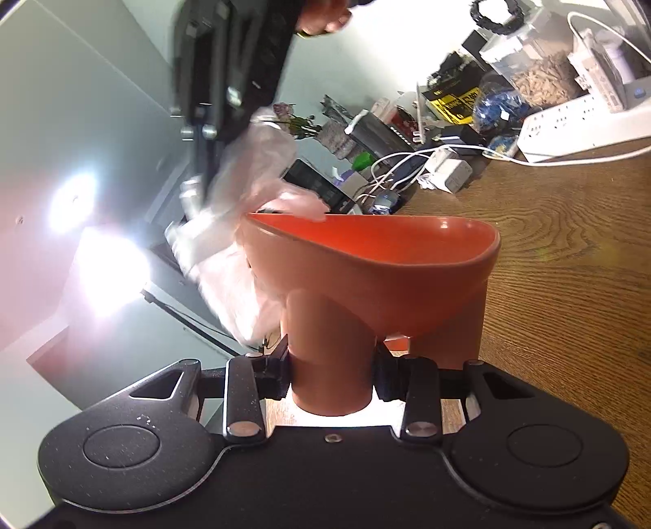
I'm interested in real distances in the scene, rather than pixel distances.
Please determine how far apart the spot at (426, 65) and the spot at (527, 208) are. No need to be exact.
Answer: 56 cm
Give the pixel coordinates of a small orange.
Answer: Not visible
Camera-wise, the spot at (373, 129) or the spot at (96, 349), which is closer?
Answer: The spot at (373, 129)
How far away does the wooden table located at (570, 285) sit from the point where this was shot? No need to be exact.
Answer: 21 cm
